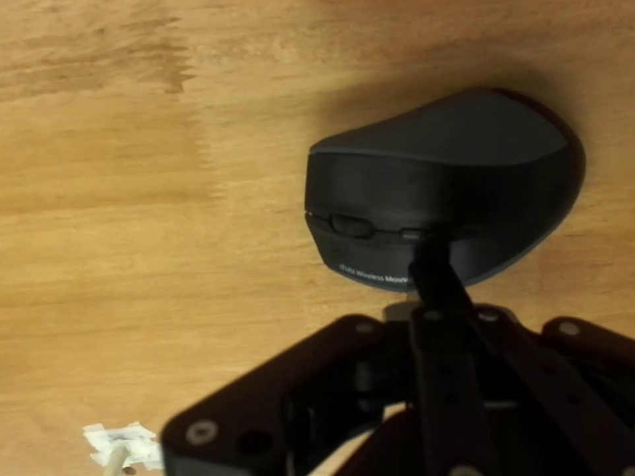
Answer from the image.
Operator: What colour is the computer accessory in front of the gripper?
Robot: Black
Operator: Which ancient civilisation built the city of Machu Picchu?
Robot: Machu Picchu was built by the Inca civilisation.
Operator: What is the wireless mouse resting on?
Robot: A wooden surface
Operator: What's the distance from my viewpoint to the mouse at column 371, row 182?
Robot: About 6.3 inches
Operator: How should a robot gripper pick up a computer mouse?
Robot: Gently, by its sides, without pressing the buttons
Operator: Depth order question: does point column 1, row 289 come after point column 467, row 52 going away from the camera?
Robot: Yes
